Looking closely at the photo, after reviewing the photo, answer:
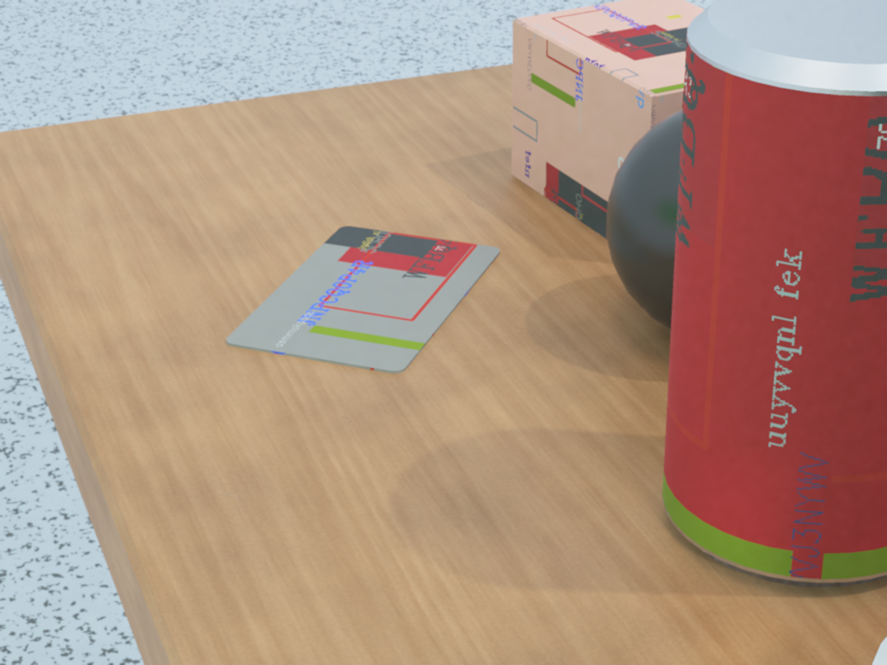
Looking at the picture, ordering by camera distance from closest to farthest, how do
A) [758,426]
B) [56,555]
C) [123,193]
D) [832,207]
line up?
[832,207] < [758,426] < [123,193] < [56,555]

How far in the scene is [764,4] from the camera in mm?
390

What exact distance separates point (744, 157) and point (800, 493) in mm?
76

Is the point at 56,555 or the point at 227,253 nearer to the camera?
the point at 227,253

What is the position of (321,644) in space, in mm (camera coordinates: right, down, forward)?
(-26, 67, 394)

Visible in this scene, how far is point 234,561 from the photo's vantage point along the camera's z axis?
422 mm

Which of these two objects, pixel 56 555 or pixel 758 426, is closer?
pixel 758 426

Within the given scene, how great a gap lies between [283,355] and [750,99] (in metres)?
0.189

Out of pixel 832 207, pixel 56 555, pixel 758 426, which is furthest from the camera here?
pixel 56 555

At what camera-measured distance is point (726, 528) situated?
1.342 feet

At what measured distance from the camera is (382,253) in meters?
0.570

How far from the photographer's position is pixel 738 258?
0.380 m

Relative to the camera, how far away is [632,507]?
44.1cm

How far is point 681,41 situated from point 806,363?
21.9cm

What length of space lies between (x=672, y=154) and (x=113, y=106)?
110.67 inches

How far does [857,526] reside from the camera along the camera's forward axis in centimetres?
39.9

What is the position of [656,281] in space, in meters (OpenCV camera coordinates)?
(0.057, -0.013, 0.489)

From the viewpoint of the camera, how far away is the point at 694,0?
3717 millimetres

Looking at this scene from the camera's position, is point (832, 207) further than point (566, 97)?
No

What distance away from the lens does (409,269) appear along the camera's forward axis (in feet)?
1.834

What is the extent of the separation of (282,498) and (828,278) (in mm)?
147

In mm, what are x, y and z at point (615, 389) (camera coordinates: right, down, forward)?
(46, 15, 493)

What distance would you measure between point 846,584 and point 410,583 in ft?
0.318
